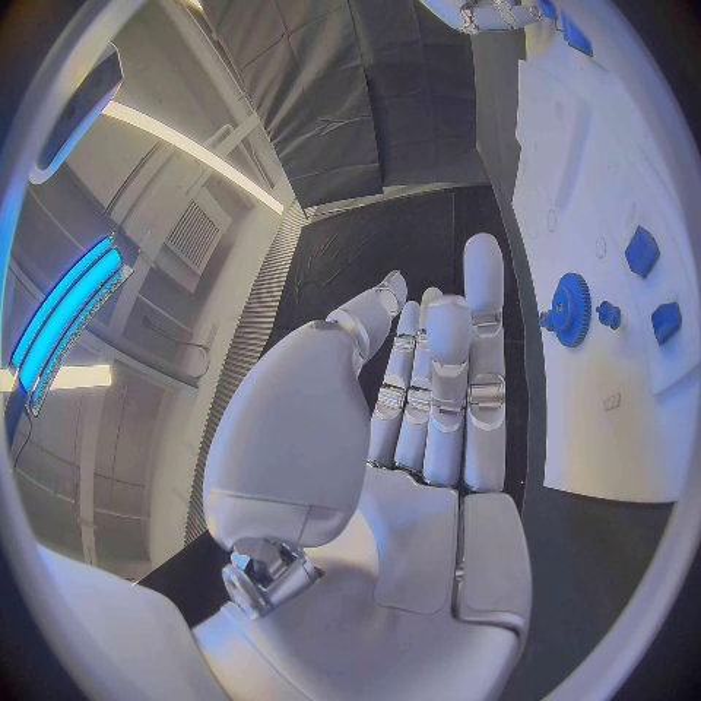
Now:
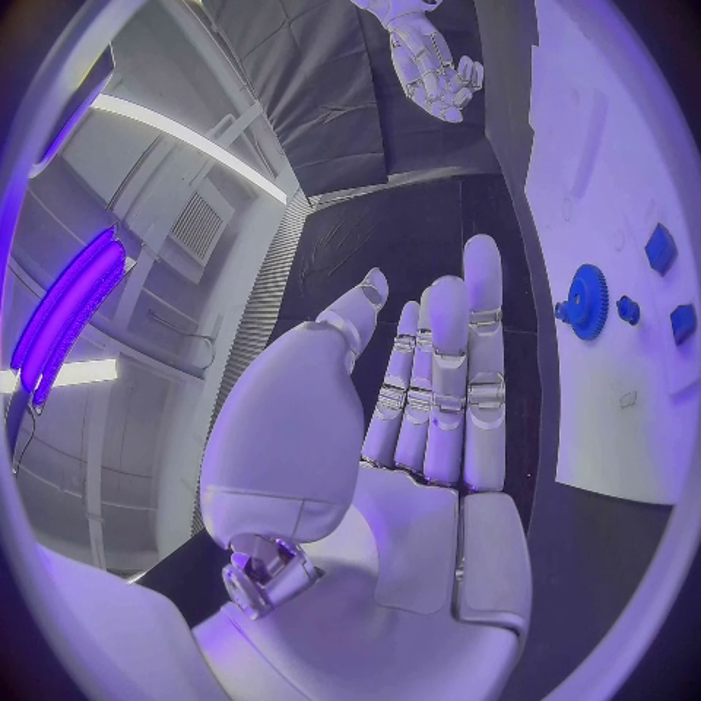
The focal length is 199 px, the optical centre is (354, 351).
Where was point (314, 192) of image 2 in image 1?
[310, 203]
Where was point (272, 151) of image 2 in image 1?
[269, 162]
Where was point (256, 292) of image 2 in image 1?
[251, 302]
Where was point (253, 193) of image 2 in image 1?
[249, 203]
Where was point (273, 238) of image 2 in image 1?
[269, 249]
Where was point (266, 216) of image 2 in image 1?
[262, 227]
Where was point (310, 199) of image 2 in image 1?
[305, 210]
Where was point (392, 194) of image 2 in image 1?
[386, 207]
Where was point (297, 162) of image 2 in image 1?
[293, 174]
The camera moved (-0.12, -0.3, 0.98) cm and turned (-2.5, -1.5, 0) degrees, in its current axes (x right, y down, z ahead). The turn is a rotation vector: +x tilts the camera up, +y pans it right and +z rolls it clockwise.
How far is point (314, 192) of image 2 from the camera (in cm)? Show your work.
Same point in image 1: (310, 203)
Lens distortion: too large to triangulate
Estimated depth ≈ 131.5 cm
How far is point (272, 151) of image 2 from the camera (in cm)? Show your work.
Same point in image 1: (269, 162)
Lens distortion: too large to triangulate
Estimated depth ≈ 205.2 cm
